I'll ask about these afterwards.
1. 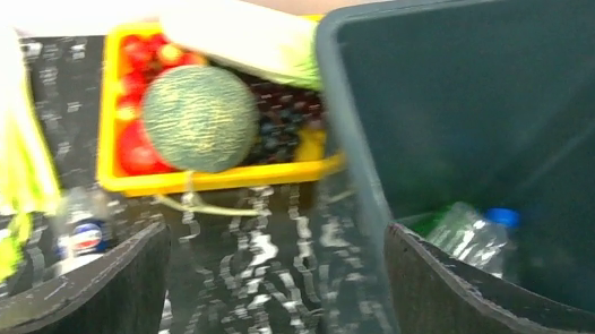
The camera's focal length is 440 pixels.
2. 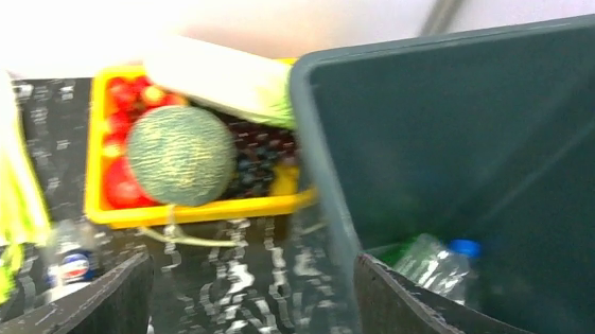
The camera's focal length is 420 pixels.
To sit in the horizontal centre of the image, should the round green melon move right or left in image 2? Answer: Right
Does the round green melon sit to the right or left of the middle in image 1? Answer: Left
